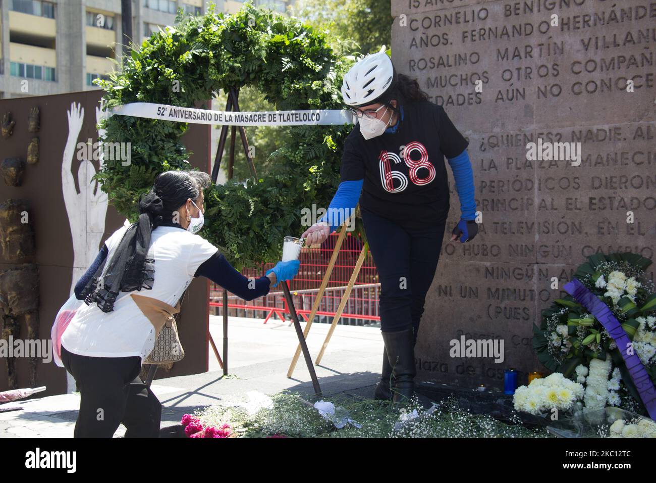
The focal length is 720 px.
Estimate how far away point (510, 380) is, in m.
5.199
